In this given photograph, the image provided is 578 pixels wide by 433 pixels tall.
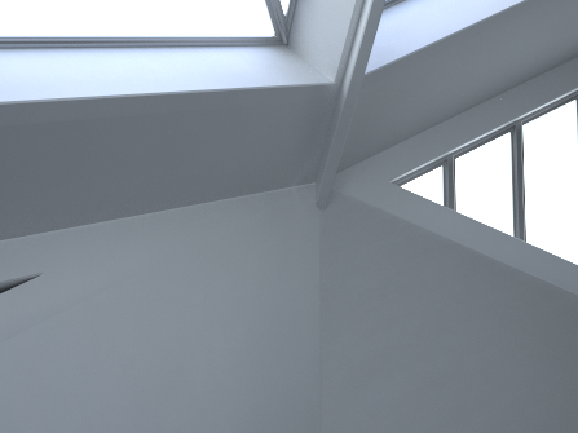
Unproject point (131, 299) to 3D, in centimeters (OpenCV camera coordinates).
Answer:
(-202, 106, 1459)

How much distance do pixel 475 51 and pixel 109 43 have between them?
6.72 meters

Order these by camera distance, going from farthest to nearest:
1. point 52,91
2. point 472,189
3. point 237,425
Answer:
1. point 472,189
2. point 237,425
3. point 52,91

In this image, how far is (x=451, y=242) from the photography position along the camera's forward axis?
19.1m

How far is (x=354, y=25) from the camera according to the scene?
16307 mm

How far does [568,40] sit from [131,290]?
369 inches

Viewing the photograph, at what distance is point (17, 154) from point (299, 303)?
6471 millimetres

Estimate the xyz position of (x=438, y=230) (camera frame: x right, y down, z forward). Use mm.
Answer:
(2482, 243, 19057)

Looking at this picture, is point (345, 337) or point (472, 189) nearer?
point (345, 337)

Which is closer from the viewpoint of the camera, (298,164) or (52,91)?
(52,91)

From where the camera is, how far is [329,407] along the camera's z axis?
58.9 ft

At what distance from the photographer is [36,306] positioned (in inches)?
523

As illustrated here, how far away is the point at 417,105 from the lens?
18.7 meters

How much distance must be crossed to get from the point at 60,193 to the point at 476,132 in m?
8.51

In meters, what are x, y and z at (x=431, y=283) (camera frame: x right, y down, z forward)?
(2.33, 1.11, 18.81)

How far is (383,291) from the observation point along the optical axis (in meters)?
18.6

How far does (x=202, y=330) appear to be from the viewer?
15.7 meters

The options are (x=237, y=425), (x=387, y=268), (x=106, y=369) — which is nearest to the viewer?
(x=106, y=369)

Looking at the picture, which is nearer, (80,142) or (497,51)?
(80,142)

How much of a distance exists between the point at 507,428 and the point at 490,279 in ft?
8.10

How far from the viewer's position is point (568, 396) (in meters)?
18.9

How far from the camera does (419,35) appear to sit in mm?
17821

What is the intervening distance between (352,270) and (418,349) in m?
1.67
